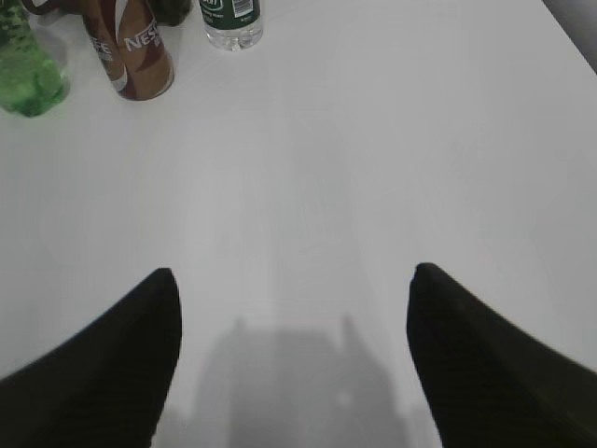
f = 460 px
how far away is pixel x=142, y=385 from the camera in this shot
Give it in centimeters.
It's roughly 9.5 cm from the lens.

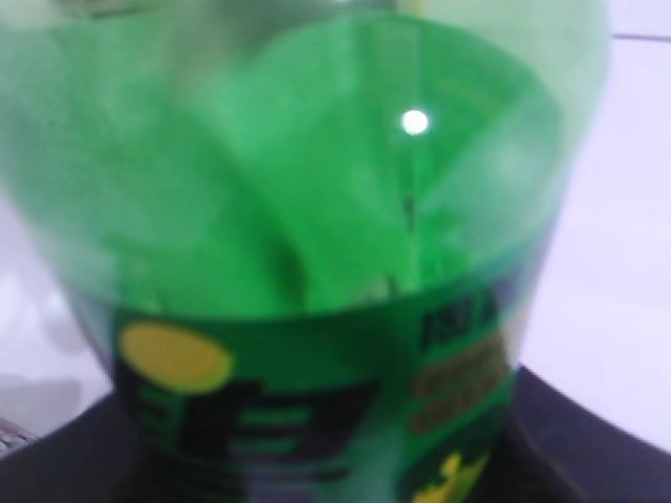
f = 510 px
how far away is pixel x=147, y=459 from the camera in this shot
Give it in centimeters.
It's roughly 6.6 cm from the lens.

